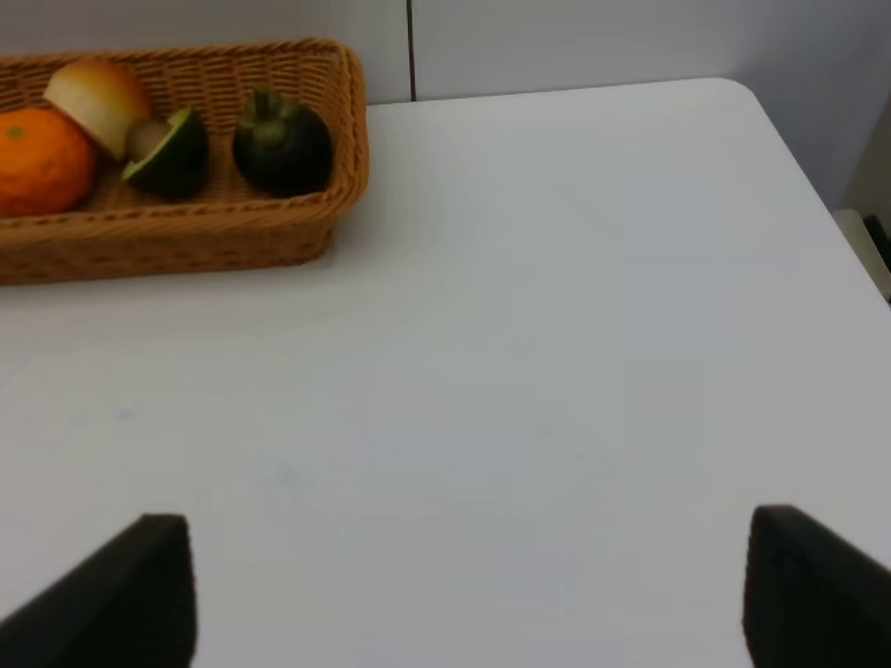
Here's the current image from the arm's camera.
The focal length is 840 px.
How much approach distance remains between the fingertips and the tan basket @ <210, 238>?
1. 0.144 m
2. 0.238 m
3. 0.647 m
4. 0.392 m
4.
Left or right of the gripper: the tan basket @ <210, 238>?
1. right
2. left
2.
